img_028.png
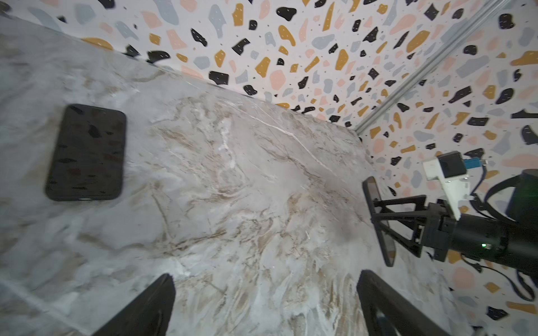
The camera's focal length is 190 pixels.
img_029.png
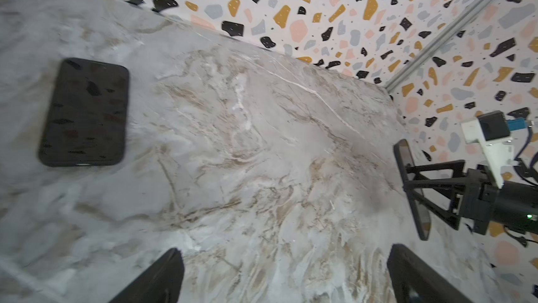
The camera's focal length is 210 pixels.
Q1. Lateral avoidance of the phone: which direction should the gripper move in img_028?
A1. Right.

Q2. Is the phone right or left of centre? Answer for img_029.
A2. Left.

